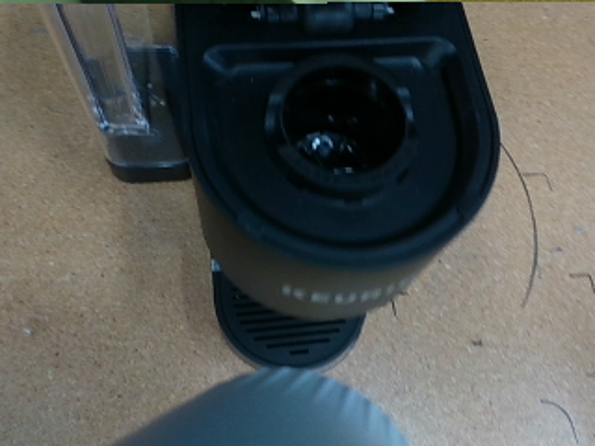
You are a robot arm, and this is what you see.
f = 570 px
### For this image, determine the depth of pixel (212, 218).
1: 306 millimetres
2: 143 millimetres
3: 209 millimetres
3

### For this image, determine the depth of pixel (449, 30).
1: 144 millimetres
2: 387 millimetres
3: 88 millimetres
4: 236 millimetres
4

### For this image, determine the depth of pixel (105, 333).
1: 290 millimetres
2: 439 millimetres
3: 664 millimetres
2

